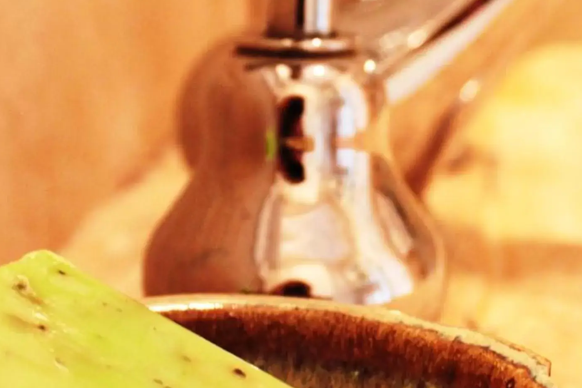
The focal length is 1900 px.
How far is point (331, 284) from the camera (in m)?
0.30
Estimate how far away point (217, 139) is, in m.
0.32
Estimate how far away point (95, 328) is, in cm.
24.4
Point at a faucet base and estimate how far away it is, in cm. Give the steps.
Position in the image: (294, 188)
Edge pixels: (184, 93), (437, 313)
Size in the image = √((437 - 184)² + (313 - 93)²) = 335 px
Real size ≈ 5.5 cm
Depth = focal length × real size / size in the image = 1900 × 5.5 / 335 = 31.2 cm
